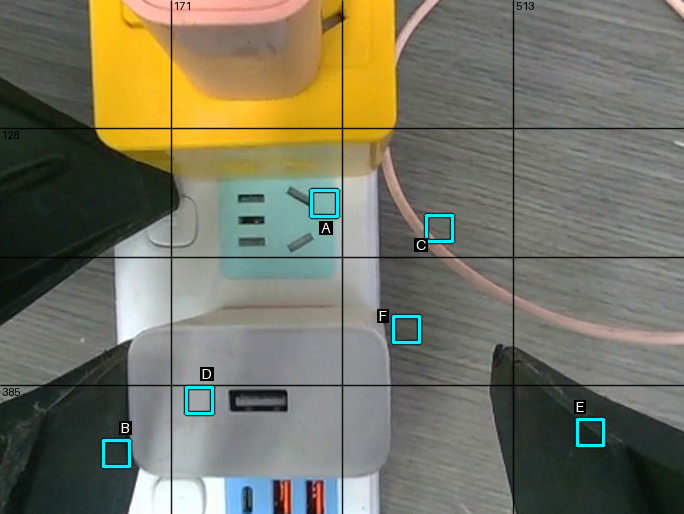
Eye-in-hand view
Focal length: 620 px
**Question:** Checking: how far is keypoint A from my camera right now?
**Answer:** Around 7.0 in.

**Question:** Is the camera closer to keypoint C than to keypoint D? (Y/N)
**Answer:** N.

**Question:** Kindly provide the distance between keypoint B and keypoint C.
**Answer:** Around 4.9 in.

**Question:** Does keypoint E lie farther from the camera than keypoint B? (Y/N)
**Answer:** N.

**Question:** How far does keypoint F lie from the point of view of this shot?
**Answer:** Around 8.2 in.

